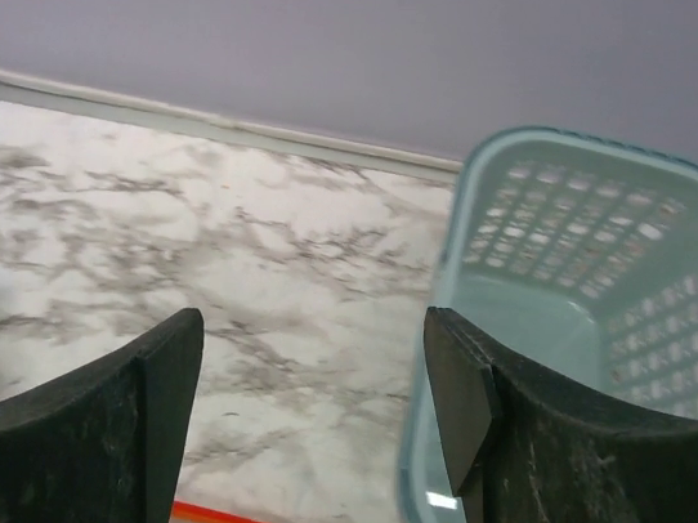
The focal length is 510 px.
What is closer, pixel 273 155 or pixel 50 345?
pixel 50 345

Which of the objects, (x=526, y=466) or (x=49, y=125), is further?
(x=49, y=125)

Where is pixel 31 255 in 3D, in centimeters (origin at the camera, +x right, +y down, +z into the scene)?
(-29.7, -0.6, 46.2)

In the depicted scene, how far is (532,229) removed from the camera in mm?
417

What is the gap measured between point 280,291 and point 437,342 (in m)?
0.35

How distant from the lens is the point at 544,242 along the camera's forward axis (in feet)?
1.40

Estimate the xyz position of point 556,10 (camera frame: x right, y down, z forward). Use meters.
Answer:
(0.165, -0.198, 0.399)

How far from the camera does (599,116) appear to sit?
48.5cm

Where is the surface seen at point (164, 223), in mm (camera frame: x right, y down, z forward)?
(-181, -37, 491)

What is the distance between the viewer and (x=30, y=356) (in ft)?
1.38

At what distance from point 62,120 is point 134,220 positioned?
0.529 feet

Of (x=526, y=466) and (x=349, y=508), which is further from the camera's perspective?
(x=349, y=508)

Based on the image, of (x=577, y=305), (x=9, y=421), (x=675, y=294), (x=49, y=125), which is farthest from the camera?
(x=49, y=125)

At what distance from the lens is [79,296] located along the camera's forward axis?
17.64 inches

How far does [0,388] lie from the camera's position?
1.333ft

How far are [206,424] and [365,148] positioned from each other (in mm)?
323

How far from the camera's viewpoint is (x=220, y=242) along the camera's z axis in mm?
487

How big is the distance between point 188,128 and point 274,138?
0.315ft

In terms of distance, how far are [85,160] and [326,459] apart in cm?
38.4

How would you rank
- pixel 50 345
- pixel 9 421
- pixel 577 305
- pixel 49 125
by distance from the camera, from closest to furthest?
1. pixel 9 421
2. pixel 50 345
3. pixel 577 305
4. pixel 49 125

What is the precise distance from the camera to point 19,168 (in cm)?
50.5

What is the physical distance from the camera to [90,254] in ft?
1.54

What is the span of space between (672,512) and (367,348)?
40.5cm
